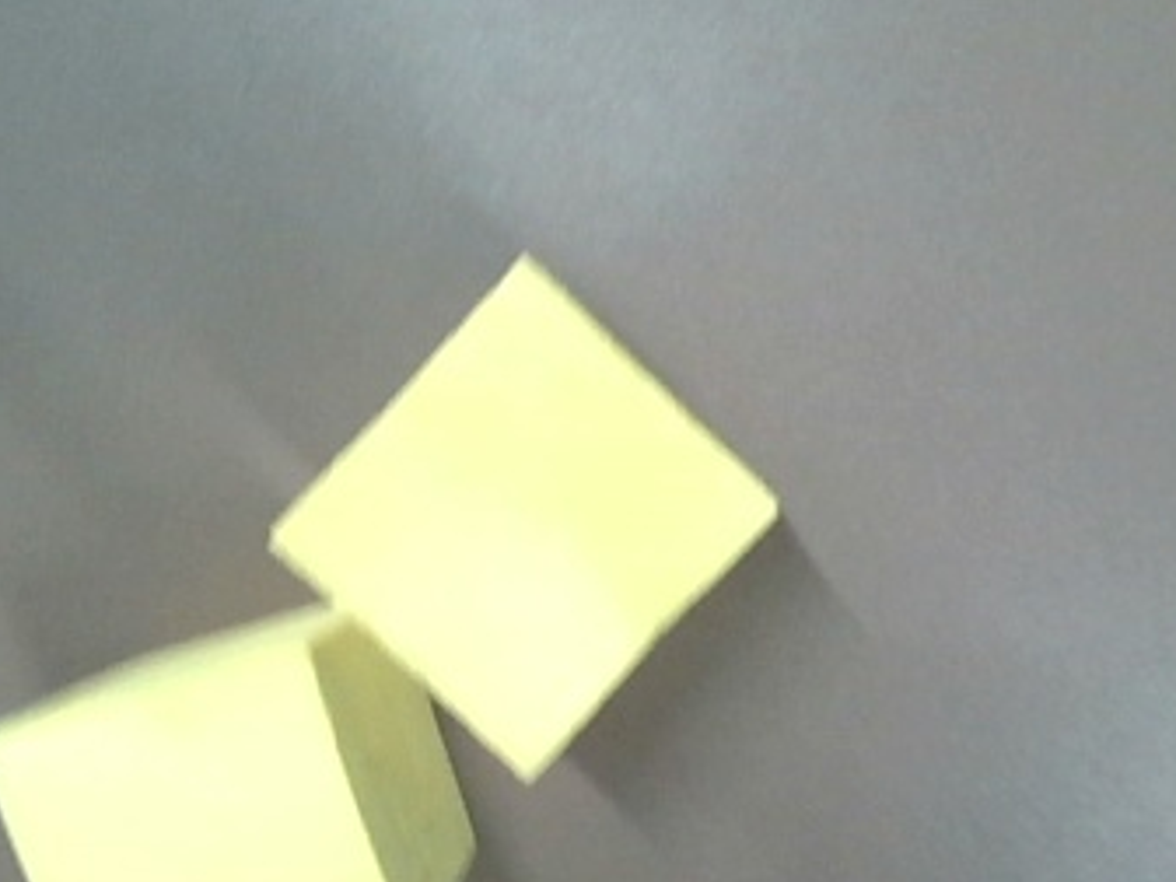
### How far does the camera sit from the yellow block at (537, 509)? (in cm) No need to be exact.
Approximately 23 cm

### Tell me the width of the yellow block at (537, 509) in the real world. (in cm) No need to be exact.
Approximately 6 cm

